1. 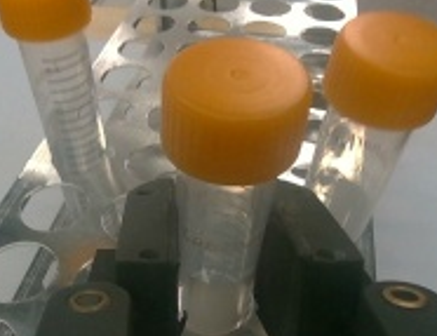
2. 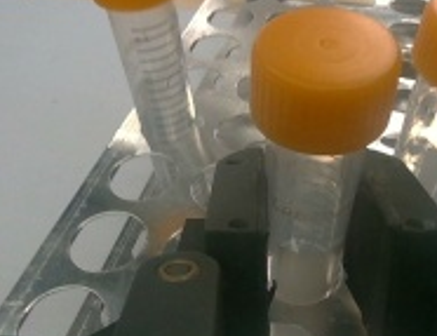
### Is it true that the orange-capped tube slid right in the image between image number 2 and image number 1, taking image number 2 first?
no

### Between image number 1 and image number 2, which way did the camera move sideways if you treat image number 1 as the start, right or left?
left

